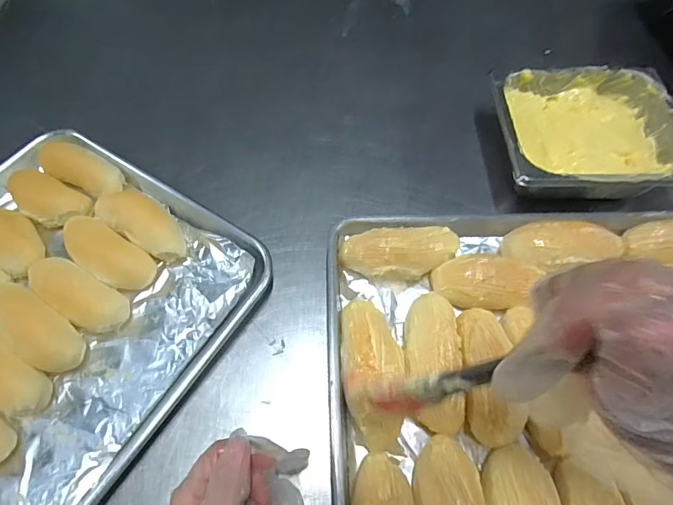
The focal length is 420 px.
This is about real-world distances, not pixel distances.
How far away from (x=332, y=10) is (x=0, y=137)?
476mm

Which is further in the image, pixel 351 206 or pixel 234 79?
pixel 234 79

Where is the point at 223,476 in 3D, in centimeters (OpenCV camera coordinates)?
(-7.1, 14.1, 26.0)

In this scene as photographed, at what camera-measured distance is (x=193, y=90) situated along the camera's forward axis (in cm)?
54.1

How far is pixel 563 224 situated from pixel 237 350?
311 millimetres

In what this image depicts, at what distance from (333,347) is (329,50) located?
42.0cm

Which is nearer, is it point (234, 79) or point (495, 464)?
point (495, 464)

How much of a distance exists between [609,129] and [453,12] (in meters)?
0.28

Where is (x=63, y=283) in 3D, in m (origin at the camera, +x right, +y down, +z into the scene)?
(-0.249, 0.028, 0.362)

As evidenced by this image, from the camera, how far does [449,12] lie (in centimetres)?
61.9

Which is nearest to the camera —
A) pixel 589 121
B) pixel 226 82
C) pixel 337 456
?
pixel 337 456

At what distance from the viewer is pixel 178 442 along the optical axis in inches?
13.10

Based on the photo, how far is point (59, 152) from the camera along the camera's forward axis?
0.41 metres

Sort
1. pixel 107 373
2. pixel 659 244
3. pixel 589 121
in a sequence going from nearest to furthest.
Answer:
pixel 107 373 < pixel 659 244 < pixel 589 121

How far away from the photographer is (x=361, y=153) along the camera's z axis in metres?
0.50

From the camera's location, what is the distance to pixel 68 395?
13.34 inches

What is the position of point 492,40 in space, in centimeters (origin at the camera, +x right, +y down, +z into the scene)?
(20.5, -28.4, 59.1)

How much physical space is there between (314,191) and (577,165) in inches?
10.38

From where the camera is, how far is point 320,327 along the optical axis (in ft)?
1.27

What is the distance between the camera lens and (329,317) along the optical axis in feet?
1.21

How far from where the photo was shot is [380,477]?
298mm

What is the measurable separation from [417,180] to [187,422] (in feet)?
1.10

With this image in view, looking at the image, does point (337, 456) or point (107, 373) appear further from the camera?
point (107, 373)
